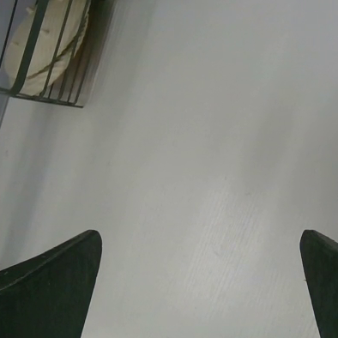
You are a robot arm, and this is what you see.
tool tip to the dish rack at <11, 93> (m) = 0.364
